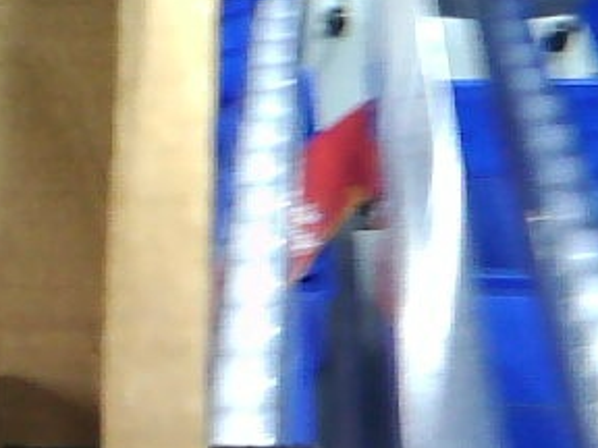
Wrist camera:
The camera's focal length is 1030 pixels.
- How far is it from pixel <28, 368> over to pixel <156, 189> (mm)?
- Roughly 183 millimetres.
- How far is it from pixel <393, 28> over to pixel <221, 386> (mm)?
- Roughly 313 millimetres.
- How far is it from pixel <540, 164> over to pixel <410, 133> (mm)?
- Roughly 98 millimetres.
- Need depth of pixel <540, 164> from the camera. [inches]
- Somewhere near 25.2 inches.
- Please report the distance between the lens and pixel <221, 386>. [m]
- That's 0.471 metres.
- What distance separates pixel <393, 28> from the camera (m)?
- It's roughly 0.689 metres from the lens.
